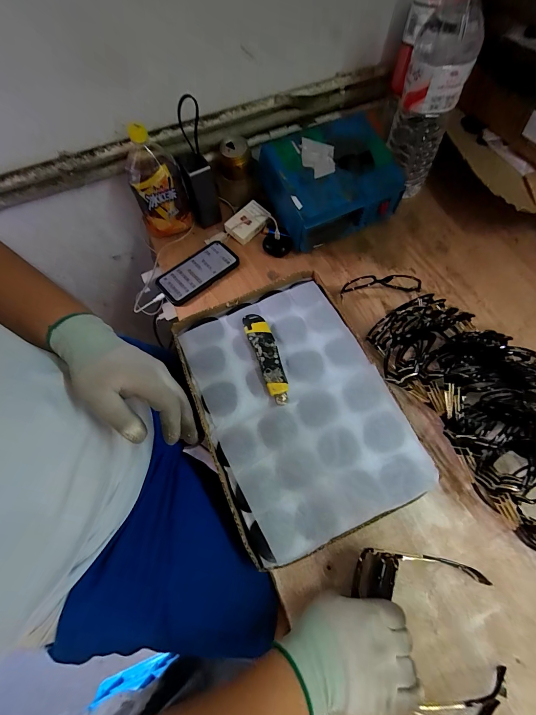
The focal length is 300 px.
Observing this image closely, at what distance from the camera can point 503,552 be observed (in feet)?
1.349

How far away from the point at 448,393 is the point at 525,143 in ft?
1.754

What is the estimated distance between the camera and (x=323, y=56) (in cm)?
62.1

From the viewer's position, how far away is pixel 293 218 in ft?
1.978

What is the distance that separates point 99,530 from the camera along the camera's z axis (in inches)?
14.67

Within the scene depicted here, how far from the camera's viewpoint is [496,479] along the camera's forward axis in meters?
0.399

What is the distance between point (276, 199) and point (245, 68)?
10.02 inches

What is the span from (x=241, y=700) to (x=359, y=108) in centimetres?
99.6

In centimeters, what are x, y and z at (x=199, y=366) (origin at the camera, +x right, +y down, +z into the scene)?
(-11.2, 1.5, 50.2)

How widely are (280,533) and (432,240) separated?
64.1 cm

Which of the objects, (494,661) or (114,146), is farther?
(114,146)

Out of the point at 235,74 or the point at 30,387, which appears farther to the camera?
the point at 235,74

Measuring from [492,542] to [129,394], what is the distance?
0.508 metres

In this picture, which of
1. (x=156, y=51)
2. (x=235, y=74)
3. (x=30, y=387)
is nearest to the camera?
(x=30, y=387)

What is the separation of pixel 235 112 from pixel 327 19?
207mm

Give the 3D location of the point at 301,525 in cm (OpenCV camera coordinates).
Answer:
(4.3, 21.6, 39.2)

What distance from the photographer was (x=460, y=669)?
0.365 meters

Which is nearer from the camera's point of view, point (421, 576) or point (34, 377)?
point (34, 377)

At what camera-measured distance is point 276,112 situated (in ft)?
2.068

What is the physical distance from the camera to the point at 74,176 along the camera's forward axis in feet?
1.920

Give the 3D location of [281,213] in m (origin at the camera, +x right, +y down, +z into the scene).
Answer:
(0.029, -0.304, 0.644)

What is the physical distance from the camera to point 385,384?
46.6cm

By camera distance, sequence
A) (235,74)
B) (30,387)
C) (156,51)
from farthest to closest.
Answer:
(235,74), (156,51), (30,387)
